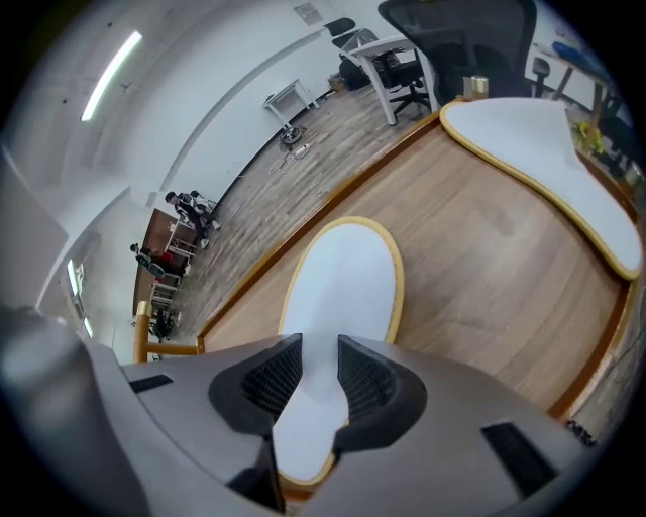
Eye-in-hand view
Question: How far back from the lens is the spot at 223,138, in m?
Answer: around 2.384 meters

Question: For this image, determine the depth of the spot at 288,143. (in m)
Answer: around 2.105 meters

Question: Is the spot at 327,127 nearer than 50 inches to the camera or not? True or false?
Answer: false

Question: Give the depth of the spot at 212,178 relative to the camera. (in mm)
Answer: around 2837 millimeters

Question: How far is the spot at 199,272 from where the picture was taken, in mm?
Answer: around 2585 millimeters

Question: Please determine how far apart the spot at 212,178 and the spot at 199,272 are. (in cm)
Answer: around 213.9 centimeters

